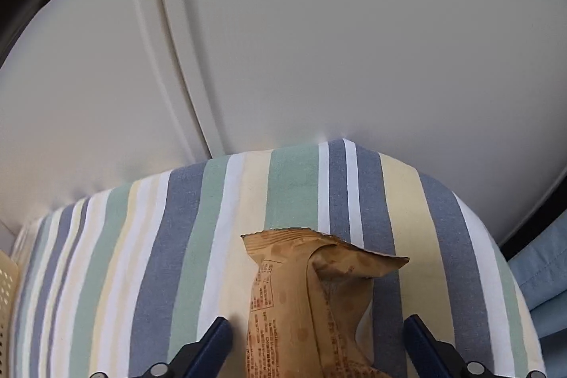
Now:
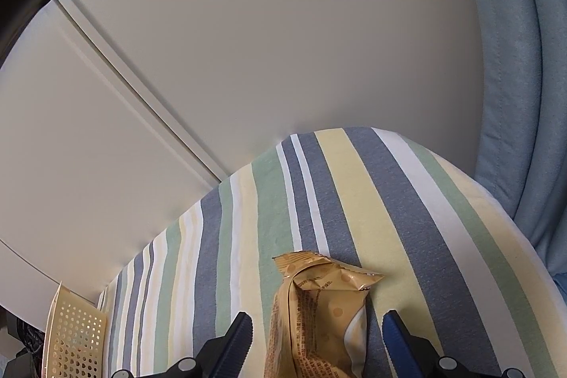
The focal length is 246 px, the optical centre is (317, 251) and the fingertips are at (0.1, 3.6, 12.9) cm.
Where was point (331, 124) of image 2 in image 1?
[395, 153]
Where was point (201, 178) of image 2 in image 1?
[187, 143]
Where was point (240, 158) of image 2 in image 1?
[256, 140]
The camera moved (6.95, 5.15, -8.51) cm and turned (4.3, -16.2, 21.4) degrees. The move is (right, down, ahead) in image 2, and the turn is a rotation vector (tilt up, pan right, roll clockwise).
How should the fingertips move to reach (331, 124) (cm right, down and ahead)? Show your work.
Same point in image 1: (395, 153)
Lens distortion: noticeable, but triangulation still works here
Corrected for the turn = (395, 153) rotated by (-4.3, 16.2, -21.4) degrees = (431, 127)
Shift in x = 431 - 331 = 100 px
Pixels from centre = 431 - 317 = 114 px
Depth = (focal length * move right - pixels from centre * move ahead) / shift = (246 * 6.95 - 114 * (-8.51)) / 100 = (1709.7 - (-970.14)) / 100 = 2679.84 / 100 = 26.8 cm
Right of the camera: about 1.7 cm
Down from the camera: about -15.3 cm
Offset = (right, down, depth) - fingertips = (1.7, -15.3, 26.8) - (0.1, 3.6, 12.9) = (1.6, -18.9, 13.9) cm
Between the fingers? no
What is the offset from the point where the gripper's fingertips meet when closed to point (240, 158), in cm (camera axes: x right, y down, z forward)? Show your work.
Same point in image 1: (256, 140)
Lens distortion: noticeable, but triangulation still works here
Corrected for the turn = (256, 140) rotated by (-4.3, 16.2, -21.4) degrees = (296, 181)
Shift in x = 296 - 240 = 56 px
Pixels from centre = 296 - 317 = -21 px
Depth = (focal length * move right - pixels from centre * move ahead) / shift = (246 * 6.95 - (-21) * (-8.51)) / 56 = (1709.7 - 178.71) / 56 = 1530.99 / 56 = 27.3 cm
Right of the camera: about -9.3 cm
Down from the camera: about -11.3 cm
Offset = (right, down, depth) - fingertips = (-9.3, -11.3, 27.3) - (0.1, 3.6, 12.9) = (-9.4, -14.9, 14.4) cm
Between the fingers? no
